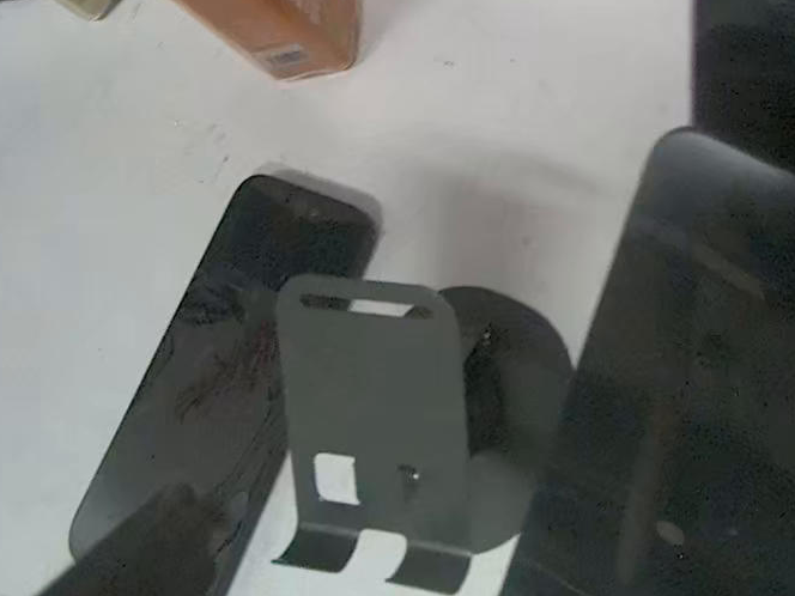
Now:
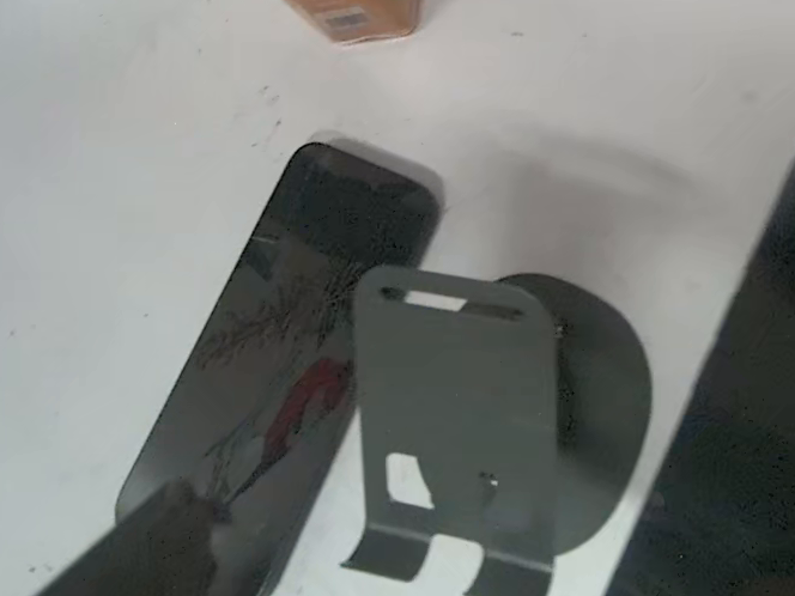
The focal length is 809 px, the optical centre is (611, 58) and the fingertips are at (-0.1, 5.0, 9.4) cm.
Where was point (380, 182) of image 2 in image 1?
[321, 209]
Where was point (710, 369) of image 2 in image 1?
[590, 347]
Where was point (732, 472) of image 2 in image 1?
[612, 439]
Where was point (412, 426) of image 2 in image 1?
[336, 426]
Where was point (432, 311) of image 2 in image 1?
[349, 315]
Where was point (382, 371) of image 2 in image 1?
[305, 375]
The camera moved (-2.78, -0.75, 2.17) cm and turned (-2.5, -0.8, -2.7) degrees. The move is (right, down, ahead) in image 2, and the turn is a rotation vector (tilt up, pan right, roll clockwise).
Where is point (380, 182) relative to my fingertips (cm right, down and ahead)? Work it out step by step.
In image 1: (321, 209)
Lens distortion: small
Corrected for the turn = (321, 209) rotated by (2.5, 0.8, 2.7) degrees = (330, 159)
Disparity in x = 330 - 380 = -50 px
Pixels from centre = 330 - 611 = -281 px
Depth = (focal length × move right - pixels from centre × move ahead) / disparity = (809 × (-2.78) - (-281) × 2.17) / (-50) = (-2249.02 - (-609.77)) / (-50) = -1639.25 / (-50) = 32.8 cm
Right of the camera ≈ -9.4 cm
Down from the camera ≈ 4.7 cm
Offset = (right, down, depth) - fingertips = (-9.4, 4.7, 32.8) - (-0.1, 5.0, 9.4) = (-9.3, -0.3, 23.4) cm
Between the fingers? no
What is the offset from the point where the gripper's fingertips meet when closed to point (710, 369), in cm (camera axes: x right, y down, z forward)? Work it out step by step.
In image 1: (590, 347)
Lens distortion: small
Corrected for the turn = (590, 347) rotated by (2.5, 0.8, 2.7) degrees = (589, 307)
Disparity in x = 589 - 710 = -121 px
Pixels from centre = 589 - 611 = -22 px
Depth = (focal length × move right - pixels from centre × move ahead) / disparity = (809 × (-2.78) - (-22) × 2.17) / (-121) = (-2249.02 - (-47.74)) / (-121) = -2201.28 / (-121) = 18.2 cm
Right of the camera ≈ 2.2 cm
Down from the camera ≈ 6.6 cm
Offset = (right, down, depth) - fingertips = (2.2, 6.6, 18.2) - (-0.1, 5.0, 9.4) = (2.3, 1.6, 8.8) cm
Between the fingers? no
